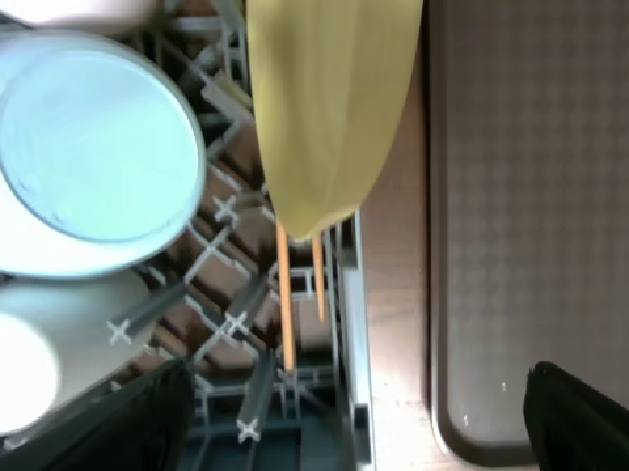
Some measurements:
how far ahead of the gripper tips is the white bowl at 70,151 along its axis roughly 9.5 cm
to point at the white bowl at 70,151 how must the gripper move in left right and up down left 11.3 cm; up 2.9 cm
